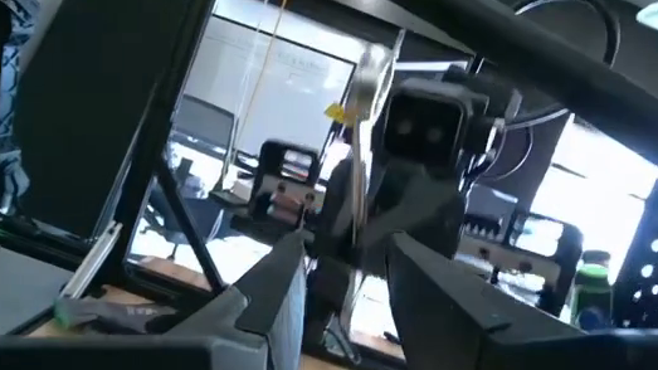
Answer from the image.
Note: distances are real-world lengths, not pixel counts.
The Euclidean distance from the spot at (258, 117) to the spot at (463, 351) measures 2809 millimetres.
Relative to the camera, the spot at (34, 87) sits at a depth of 2374 millimetres.
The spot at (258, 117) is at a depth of 2784 millimetres.
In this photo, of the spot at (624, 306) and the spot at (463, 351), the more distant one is the spot at (624, 306).
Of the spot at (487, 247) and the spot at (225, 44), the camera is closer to the spot at (487, 247).
